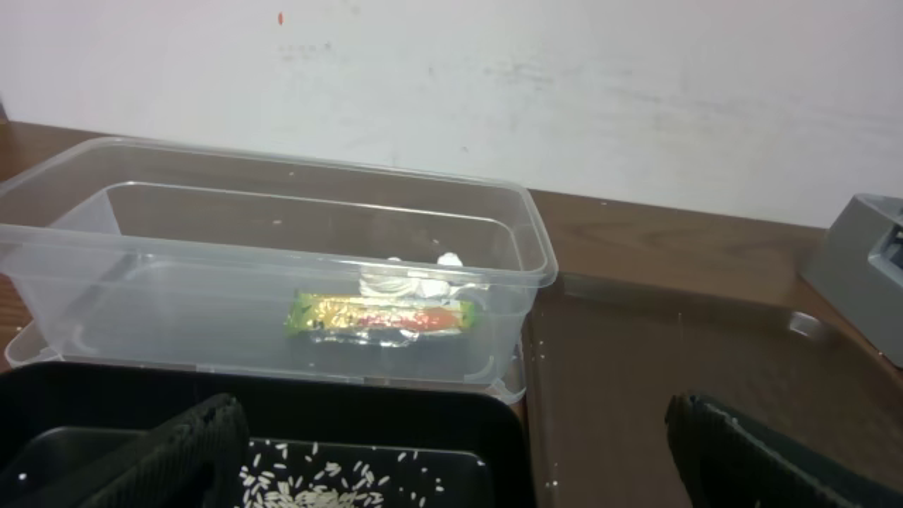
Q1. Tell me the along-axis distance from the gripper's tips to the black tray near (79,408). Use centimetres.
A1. 11

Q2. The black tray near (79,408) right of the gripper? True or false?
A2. False

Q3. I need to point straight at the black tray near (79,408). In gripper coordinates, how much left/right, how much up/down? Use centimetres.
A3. 20 to the left, 11 down

